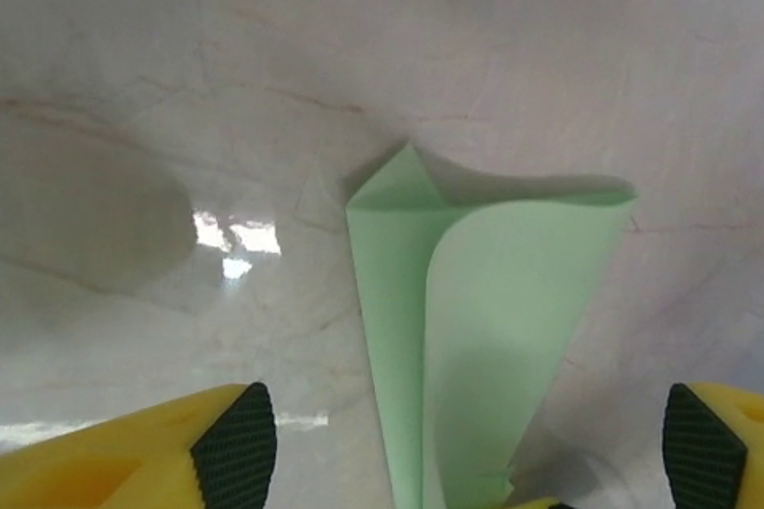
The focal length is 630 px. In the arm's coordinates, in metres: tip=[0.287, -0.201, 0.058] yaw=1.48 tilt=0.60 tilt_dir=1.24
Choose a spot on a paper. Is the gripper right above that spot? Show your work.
Paper: at (503, 320)
Going straight down, the gripper lands at: (347, 264)
Error right in the image ≈ 0.037 m
Error up in the image ≈ -0.035 m
Image right, in the arm's axes = (cos(yaw), sin(yaw)) = (cos(1.48), sin(1.48)) = (0.091, 0.996)
Image up, in the arm's axes = (-sin(yaw), cos(yaw)) = (-0.996, 0.091)
Move = error right × image right + error up × image up = 0.037 × (0.091, 0.996) + (-0.035) × (-0.996, 0.091) = (0.038, 0.034) m
Goal = tip + move = (0.287, -0.201) + (0.038, 0.034) = (0.325, -0.167) m
Distance to move = √(0.038² + 0.034²) = 0.051 m
Lined up (within 0.02 m)? 0.051 ≥ 0.02, so no
